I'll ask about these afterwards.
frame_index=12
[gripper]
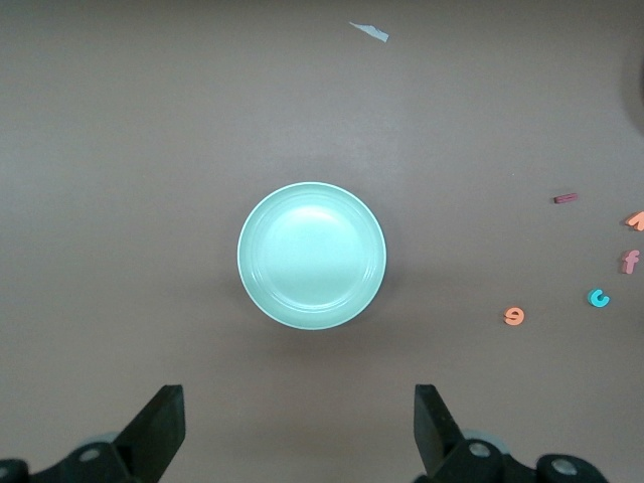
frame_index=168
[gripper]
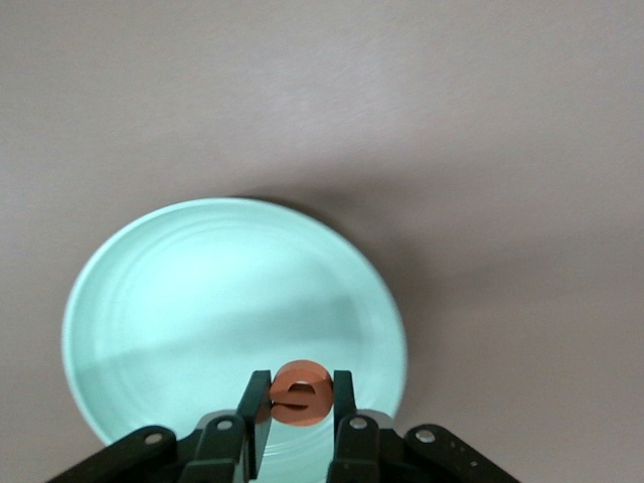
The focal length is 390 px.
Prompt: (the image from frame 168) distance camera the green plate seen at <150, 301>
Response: 9.2 in.

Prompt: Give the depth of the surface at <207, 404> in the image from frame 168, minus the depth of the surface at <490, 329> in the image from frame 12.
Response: -11.6 in.

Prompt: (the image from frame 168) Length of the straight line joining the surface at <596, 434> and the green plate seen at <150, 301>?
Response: 12.1 in.

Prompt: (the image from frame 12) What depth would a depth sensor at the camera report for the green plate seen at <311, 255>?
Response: 21.0 in.

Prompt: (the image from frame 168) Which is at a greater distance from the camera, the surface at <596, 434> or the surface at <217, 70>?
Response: The surface at <596, 434>.

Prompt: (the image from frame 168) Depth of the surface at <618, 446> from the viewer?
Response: 10.5 in.

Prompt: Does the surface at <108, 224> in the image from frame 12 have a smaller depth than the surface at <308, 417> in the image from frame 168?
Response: No.

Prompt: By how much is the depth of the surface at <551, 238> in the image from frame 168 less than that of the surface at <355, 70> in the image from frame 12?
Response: 11.1 in.

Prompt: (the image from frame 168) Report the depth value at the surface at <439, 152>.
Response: 8.6 in.

